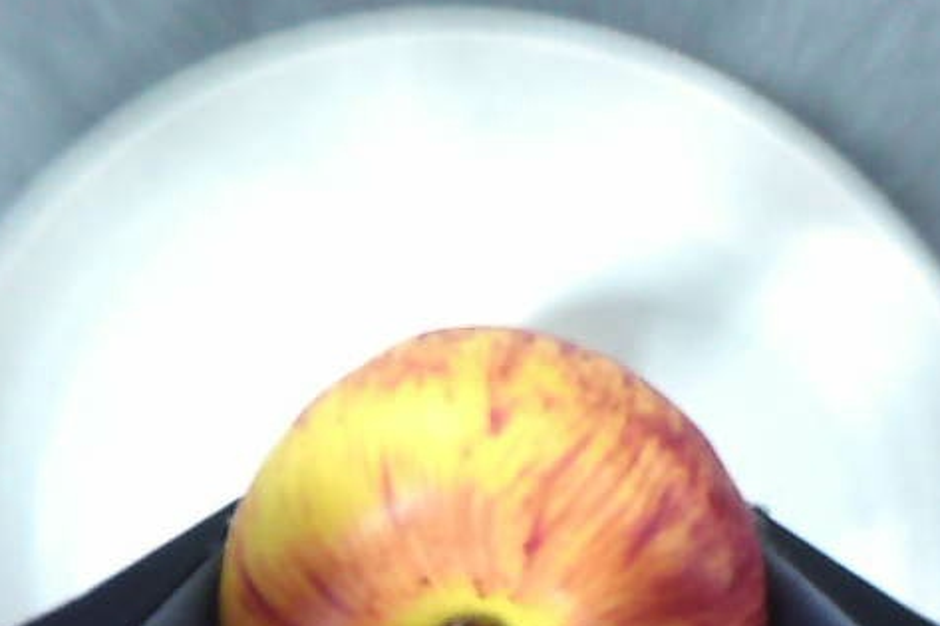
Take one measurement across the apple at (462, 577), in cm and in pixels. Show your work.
Actual size ≈ 6.0 cm
Endpoints: (223, 577), (764, 577)
Size in the image = 764 − 223 = 541 px
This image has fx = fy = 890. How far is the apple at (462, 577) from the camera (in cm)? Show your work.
Distance from the camera = focal length × actual size ÷ size in the image = 890 × 6.0 ÷ 541 = 9.9 cm
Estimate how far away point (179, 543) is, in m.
0.104
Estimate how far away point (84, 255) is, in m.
0.167
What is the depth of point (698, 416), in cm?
17.2
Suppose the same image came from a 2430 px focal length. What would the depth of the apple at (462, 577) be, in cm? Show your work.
Distance from the camera = focal length × actual size ÷ size in the image = 2430 × 6.0 ÷ 541 = 27.0 cm
